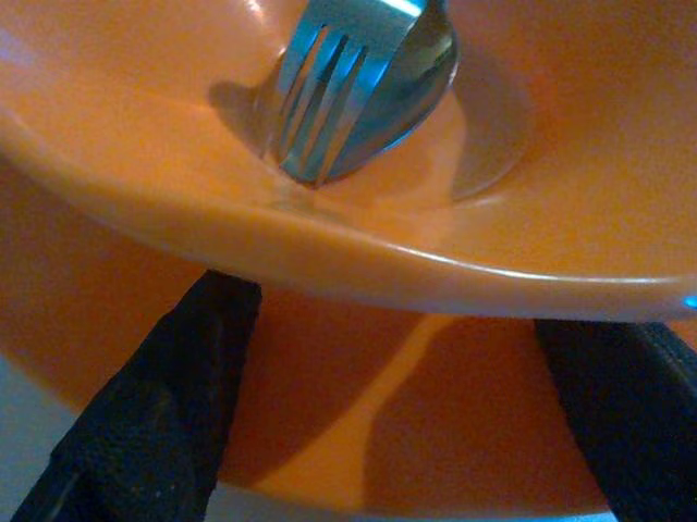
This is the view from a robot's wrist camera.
(1) Depth-wise, how much farther is point (x=31, y=372) than the bowl @ (x=435, y=261) in centimeters?
Solution: by 3.4 centimeters
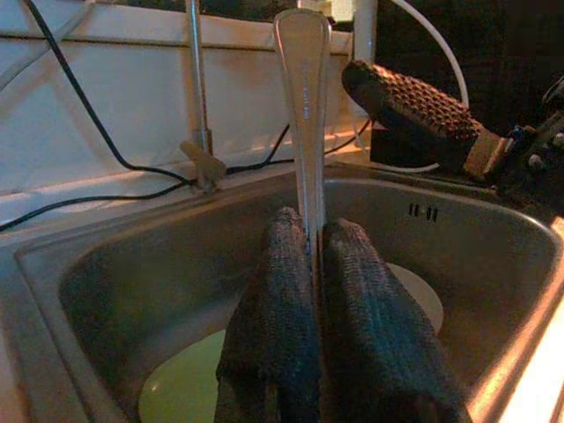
(2) Depth-wise, how much farther is the slim metal tap post @ (x=196, y=87) than the long silver metal utensil handle @ (x=303, y=107) in centimeters?
Solution: by 37.8 centimeters
